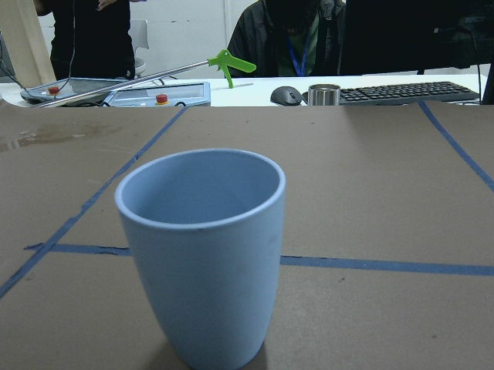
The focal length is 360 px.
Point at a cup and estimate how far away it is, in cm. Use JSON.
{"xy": [201, 211], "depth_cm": 21.1}
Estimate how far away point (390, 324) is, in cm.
21.9
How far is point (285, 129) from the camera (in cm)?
52.2
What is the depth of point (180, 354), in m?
0.20
